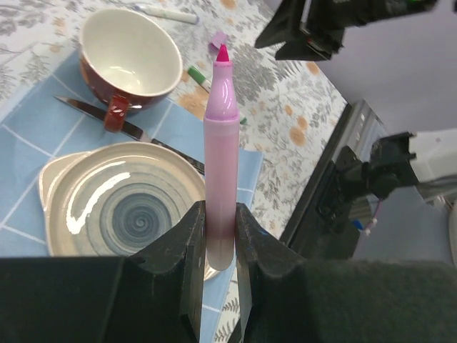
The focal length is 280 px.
Printed on a clear overhead transparency and flipped over, which side of the pink pen at (221, 121) would the brown mug show up on, right or left?

right

Scanning this photo from top to bottom, which do you reach first, the brown mug or the pink pen at (221, 121)?

the brown mug

If the pink pen at (221, 121) started tipping sideways toward the brown mug, which side of the pink pen at (221, 121), right or left as the camera sees it, would need a brace?

left

Measuring in pixels up from the bottom edge of the photo, is the brown mug at a greater height than the pink pen at (221, 121)?

yes

If they were matching objects, which would take up more pixels in this wrist-camera shot, the brown mug or the pink pen at (221, 121)?

the pink pen

With y pointing up, when moving the mouse from the green-ended pen at (193, 71) to the white pen at (153, 11), is the vertical offset negative or positive?

positive

